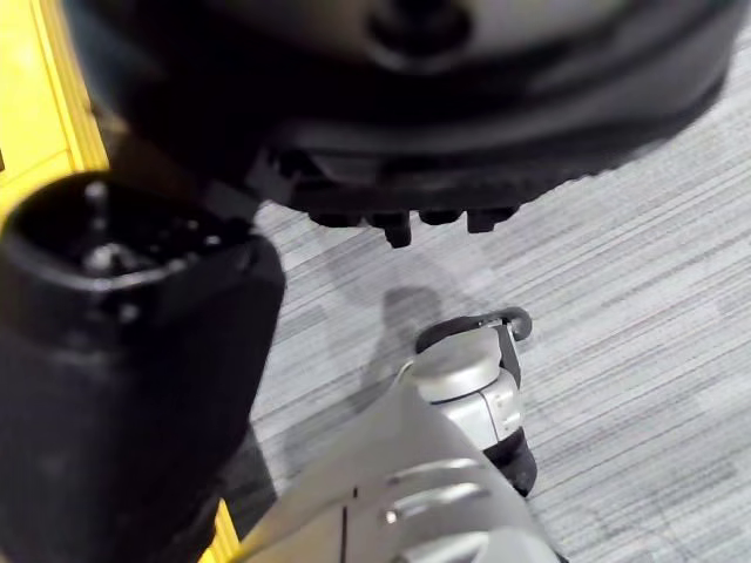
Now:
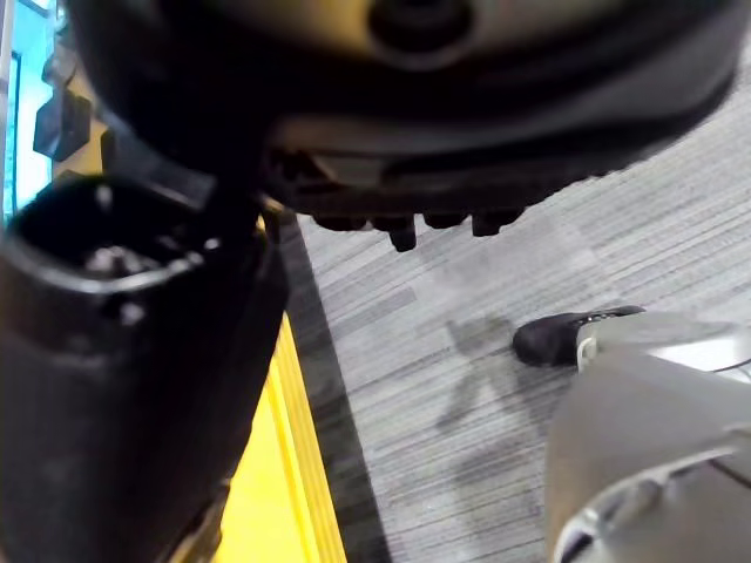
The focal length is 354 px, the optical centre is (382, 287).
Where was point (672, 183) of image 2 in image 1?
[557, 209]
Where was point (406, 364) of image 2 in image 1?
[320, 385]
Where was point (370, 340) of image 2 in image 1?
[279, 363]
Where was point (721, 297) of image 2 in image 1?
[593, 312]
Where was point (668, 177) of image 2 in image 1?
[554, 204]
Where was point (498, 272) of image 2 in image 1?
[408, 290]
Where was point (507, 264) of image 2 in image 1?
[417, 282]
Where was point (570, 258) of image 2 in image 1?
[473, 277]
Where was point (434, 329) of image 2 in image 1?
[348, 348]
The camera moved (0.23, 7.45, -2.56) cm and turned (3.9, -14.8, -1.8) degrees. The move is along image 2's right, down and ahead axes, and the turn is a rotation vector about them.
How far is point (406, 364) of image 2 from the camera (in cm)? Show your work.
Match in image 1: (320, 385)
Lens distortion: small
Corrected for the turn = (320, 385) rotated by (-3.9, 14.8, 1.8) degrees = (408, 410)
Parallax in y = 410 − 364 = 46 px
Pixels from centre = 410 − 287 = 123 px
Depth = (focal length × move down − pixels from centre × move ahead) ÷ parallax = (354 × 7.45 − 123 × (-2.56)) ÷ 46 = (2637.3 − (-314.88)) ÷ 46 = 2952.18 ÷ 46 = 64.2 cm
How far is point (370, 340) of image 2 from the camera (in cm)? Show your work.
Match in image 1: (279, 363)
Lens distortion: small
Corrected for the turn = (279, 363) rotated by (-3.9, 14.8, 1.8) degrees = (370, 383)
Parallax in y = 383 − 340 = 43 px
Pixels from centre = 383 − 287 = 96 px
Depth = (focal length × move down − pixels from centre × move ahead) ÷ parallax = (354 × 7.45 − 96 × (-2.56)) ÷ 43 = (2637.3 − (-245.76)) ÷ 43 = 2883.06 ÷ 43 = 67.0 cm
